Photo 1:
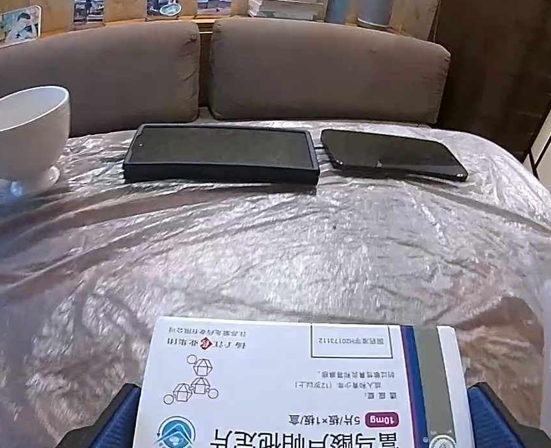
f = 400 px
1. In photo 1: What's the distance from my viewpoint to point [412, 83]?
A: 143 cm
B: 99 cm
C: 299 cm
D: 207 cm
A: 143 cm
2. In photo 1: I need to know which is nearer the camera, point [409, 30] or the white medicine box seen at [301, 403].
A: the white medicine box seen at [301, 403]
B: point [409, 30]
A: the white medicine box seen at [301, 403]
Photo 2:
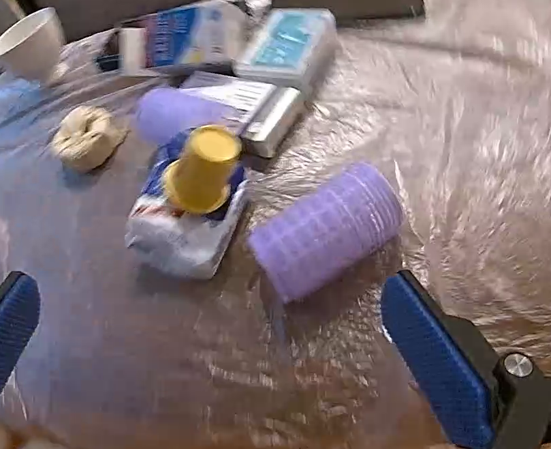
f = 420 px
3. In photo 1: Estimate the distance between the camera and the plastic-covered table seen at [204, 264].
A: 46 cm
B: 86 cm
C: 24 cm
C: 24 cm
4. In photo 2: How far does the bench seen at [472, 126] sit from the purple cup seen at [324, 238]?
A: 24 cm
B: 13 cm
B: 13 cm
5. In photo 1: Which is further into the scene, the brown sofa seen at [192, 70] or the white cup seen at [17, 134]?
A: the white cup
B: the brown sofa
B: the brown sofa
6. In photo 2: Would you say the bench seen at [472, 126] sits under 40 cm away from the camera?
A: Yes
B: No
A: Yes
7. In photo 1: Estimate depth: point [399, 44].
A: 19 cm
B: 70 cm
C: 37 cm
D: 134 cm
D: 134 cm
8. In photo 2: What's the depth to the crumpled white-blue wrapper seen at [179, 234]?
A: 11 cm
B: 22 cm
B: 22 cm
